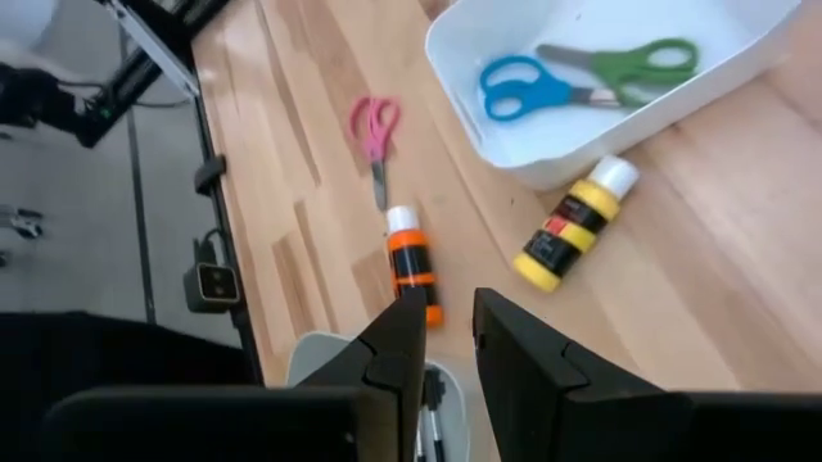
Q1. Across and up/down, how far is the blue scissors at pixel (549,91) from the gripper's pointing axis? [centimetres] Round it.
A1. right by 10cm, up by 5cm

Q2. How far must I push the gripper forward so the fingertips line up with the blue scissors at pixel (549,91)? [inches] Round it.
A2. 10in

